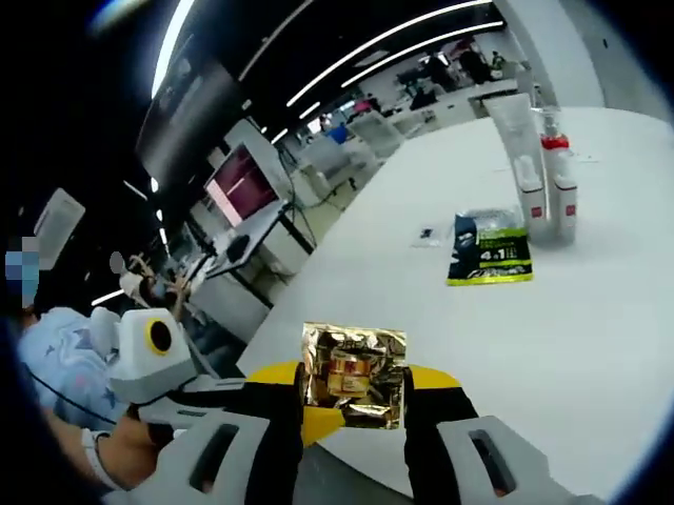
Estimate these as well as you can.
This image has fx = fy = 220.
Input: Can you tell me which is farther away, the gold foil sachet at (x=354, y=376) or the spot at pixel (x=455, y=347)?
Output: The spot at pixel (x=455, y=347).
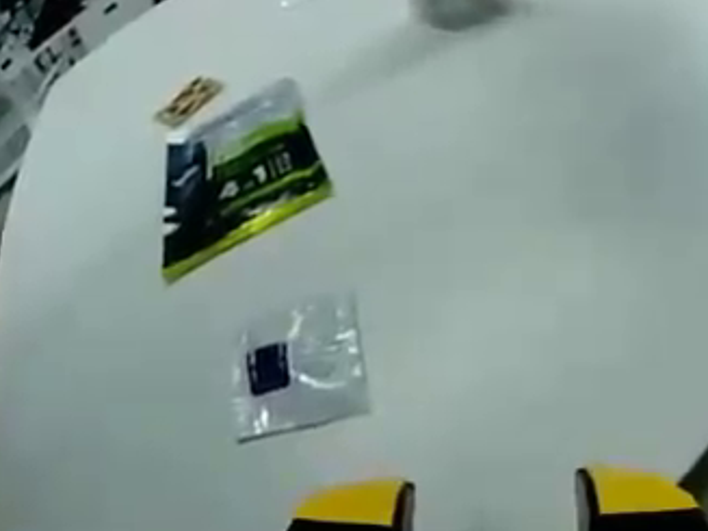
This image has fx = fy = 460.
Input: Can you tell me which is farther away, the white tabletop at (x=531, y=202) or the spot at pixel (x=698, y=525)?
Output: The white tabletop at (x=531, y=202).
